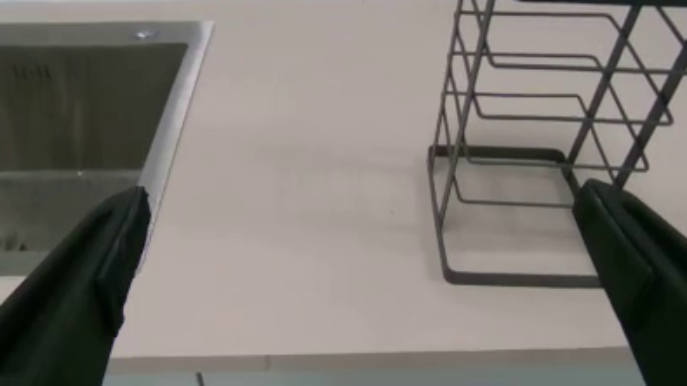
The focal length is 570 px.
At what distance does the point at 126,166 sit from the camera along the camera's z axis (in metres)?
0.698

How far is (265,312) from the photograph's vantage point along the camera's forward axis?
349 millimetres

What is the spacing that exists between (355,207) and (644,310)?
0.330 meters

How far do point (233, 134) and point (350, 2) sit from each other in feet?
1.109

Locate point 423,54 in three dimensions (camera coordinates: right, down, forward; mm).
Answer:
(86, -151, 643)

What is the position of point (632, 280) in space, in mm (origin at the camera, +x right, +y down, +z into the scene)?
(54, 17, 108)

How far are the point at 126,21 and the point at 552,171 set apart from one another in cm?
51.3

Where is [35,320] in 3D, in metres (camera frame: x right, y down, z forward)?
(-0.049, 0.020, 0.087)

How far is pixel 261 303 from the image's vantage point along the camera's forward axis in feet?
1.161

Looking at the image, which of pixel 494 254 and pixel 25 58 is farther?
pixel 25 58

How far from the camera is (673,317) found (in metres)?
0.097

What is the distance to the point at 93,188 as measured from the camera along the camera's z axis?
0.685 m

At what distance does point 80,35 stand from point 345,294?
0.481 meters

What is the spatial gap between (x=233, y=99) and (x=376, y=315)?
0.950ft

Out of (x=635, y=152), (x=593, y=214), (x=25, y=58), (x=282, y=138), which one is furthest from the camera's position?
(x=25, y=58)

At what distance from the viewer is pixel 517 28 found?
709mm

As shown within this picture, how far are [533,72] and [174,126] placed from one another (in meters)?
0.370

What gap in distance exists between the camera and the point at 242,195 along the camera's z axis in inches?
17.29

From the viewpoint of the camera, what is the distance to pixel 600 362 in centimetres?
33.7

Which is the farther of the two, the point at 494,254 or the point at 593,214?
the point at 494,254

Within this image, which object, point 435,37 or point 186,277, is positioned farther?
point 435,37

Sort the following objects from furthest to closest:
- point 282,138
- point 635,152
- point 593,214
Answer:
point 282,138, point 635,152, point 593,214

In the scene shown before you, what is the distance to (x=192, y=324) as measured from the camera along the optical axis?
0.339 metres
